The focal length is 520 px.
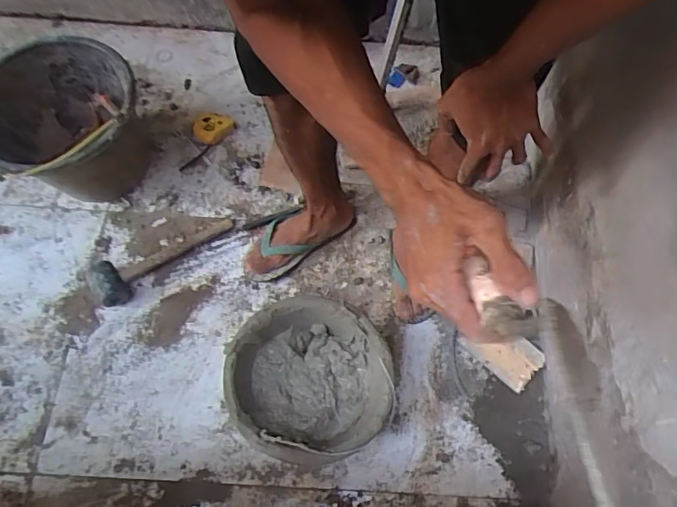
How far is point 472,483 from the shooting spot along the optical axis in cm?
87.5

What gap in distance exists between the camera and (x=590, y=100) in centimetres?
78.3

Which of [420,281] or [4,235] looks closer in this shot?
[420,281]

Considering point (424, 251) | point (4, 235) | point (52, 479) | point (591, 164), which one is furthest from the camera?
point (4, 235)

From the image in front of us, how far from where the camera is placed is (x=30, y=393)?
3.039 feet

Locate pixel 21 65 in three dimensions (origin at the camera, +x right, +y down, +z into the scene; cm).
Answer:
(-57.0, -33.8, 99.1)

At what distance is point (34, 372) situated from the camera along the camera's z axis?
0.929m

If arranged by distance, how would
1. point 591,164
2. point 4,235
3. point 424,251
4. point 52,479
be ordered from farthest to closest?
point 4,235, point 52,479, point 591,164, point 424,251

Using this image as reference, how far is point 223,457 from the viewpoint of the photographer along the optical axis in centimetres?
89.9

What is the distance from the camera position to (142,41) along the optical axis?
4.147 feet

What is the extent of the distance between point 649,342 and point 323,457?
45.9 centimetres

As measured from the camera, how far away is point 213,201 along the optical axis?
3.598 ft

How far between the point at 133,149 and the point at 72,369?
43.8cm

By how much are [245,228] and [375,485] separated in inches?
21.67

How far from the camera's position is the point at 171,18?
49.37 inches

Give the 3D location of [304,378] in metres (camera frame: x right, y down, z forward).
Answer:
(-0.055, 0.208, 0.861)

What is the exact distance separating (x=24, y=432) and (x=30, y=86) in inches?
24.92

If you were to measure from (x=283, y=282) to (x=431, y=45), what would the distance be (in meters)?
0.693

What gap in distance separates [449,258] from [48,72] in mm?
977

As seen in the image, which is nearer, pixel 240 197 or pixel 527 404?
pixel 527 404

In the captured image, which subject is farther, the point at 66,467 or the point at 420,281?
the point at 66,467

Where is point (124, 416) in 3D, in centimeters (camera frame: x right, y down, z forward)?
(-37.1, 28.6, 92.3)

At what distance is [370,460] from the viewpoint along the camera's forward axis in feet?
2.924
